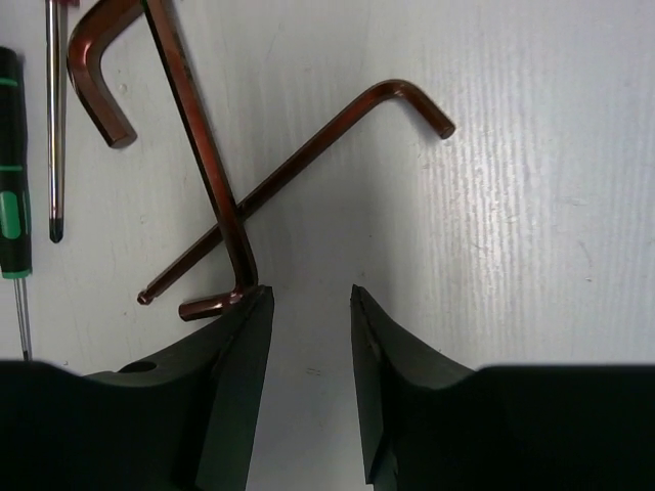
what is distance of the black-handled screwdriver to the camera
17.3 centimetres
Could you tell me how far to the left or right the black-handled screwdriver is from the fingers?
13.1 centimetres left
